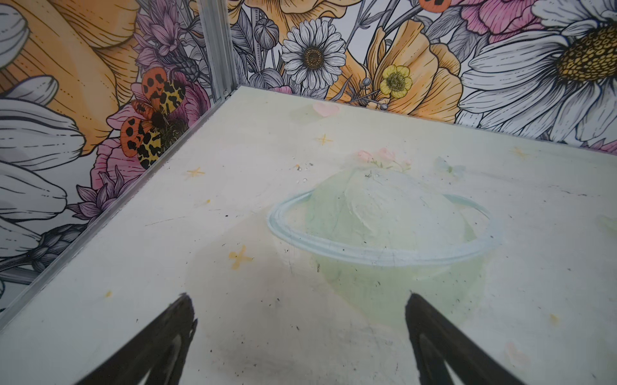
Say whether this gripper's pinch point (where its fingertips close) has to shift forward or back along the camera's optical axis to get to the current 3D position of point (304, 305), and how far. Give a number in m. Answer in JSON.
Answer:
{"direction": "forward", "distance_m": 0.098}

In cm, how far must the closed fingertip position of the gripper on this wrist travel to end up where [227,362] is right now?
11.6

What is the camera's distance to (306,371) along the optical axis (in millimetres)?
163

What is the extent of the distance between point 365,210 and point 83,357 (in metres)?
0.28

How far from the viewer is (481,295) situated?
8.17 inches

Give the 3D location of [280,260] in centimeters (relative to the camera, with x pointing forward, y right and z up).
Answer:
(21.8, -2.3, -7.0)

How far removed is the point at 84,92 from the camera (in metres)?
0.24

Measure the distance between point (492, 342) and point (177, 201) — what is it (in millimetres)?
336

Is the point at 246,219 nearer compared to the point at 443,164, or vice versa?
the point at 246,219

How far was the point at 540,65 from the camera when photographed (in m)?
0.35

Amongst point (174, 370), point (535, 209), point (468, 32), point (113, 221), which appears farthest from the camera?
point (468, 32)

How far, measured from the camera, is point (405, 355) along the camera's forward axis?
17.3 cm

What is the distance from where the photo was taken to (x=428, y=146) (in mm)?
362

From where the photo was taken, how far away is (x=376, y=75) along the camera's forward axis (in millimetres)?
429

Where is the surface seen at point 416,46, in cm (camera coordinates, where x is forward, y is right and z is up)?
(38.0, 20.2, 23.0)

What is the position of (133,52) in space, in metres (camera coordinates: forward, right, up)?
(0.290, -0.226, 0.168)

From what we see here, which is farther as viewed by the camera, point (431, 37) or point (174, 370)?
point (431, 37)

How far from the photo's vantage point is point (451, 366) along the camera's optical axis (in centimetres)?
7.0

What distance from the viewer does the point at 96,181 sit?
0.911ft

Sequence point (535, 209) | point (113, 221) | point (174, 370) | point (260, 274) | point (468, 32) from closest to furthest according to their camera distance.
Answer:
point (174, 370), point (260, 274), point (113, 221), point (535, 209), point (468, 32)

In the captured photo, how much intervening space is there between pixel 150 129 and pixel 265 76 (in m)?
0.26

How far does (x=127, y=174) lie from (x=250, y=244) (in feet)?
0.77

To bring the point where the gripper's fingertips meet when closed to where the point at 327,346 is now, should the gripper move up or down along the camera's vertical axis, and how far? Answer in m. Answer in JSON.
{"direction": "down", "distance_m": 0.070}

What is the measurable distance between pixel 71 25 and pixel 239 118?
210mm

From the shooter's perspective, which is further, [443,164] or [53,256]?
[443,164]

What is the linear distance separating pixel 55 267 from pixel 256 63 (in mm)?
446

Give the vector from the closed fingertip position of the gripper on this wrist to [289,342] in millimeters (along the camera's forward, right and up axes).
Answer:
(80, -10, -67)
